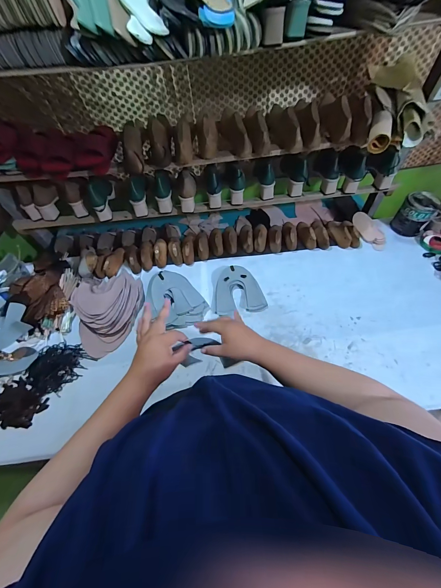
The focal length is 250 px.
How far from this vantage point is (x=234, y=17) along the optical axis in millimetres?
515

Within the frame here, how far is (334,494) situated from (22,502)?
1.299 ft

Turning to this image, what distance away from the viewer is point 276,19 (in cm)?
53.9

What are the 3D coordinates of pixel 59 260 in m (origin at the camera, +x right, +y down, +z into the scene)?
(-0.622, -0.128, 0.979)

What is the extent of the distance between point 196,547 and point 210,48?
0.812m

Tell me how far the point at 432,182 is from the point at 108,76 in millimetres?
1768

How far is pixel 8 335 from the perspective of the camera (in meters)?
0.817

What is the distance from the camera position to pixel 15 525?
317mm

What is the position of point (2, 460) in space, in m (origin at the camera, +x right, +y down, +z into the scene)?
(-0.570, 0.434, 0.660)

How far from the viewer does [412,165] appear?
1276 millimetres

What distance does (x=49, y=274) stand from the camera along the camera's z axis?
0.910 metres

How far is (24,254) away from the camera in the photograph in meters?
1.318

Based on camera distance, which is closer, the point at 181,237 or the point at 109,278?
the point at 109,278

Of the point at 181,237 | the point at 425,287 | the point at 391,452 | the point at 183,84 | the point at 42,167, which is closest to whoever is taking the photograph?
the point at 391,452

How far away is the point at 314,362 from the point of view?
448 millimetres

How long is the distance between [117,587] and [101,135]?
973 mm

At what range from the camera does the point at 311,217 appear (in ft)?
4.055

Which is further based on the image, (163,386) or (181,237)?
(181,237)

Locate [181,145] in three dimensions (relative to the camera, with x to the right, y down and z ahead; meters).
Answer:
(-0.117, -0.439, 0.749)

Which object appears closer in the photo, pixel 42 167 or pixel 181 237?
pixel 42 167

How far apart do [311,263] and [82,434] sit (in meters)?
0.830

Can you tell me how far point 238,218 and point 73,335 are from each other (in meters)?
0.890

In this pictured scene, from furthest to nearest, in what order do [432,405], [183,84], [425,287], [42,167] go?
[183,84]
[425,287]
[42,167]
[432,405]
